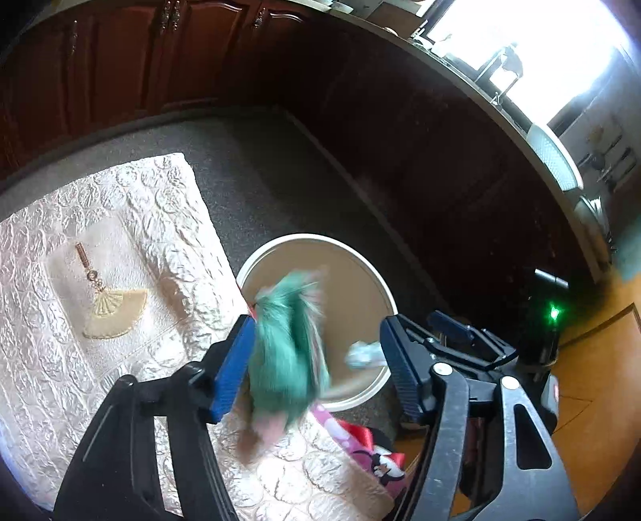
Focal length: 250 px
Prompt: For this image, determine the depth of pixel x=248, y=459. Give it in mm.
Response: 131

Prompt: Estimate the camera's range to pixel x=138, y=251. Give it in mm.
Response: 185

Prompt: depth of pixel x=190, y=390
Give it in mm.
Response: 63

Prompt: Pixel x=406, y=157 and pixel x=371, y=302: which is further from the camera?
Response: pixel x=406, y=157

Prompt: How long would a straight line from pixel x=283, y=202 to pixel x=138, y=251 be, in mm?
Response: 895

